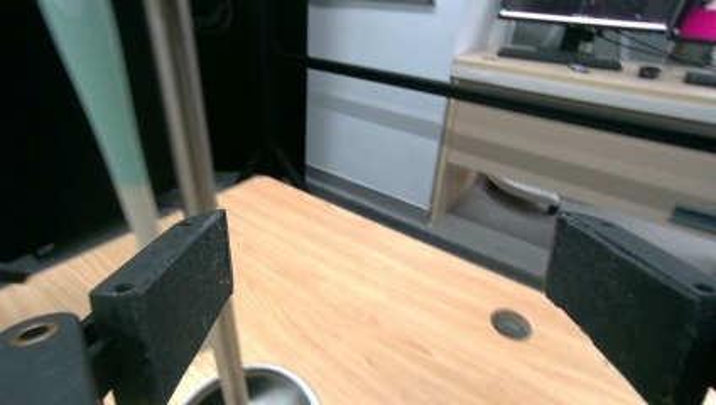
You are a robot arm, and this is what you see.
Q1. How far into the scene is the surface at (x=281, y=159), counting from the camera? Use cm. Roughly is fine. Answer in JSON.
A1. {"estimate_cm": 166}

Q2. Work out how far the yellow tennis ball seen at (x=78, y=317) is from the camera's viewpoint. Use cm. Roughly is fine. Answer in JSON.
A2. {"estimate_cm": null}

Q3. Give the depth of the surface at (x=595, y=59) relative to the camera. Use cm. Roughly is fine. Answer in JSON.
A3. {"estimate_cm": 138}

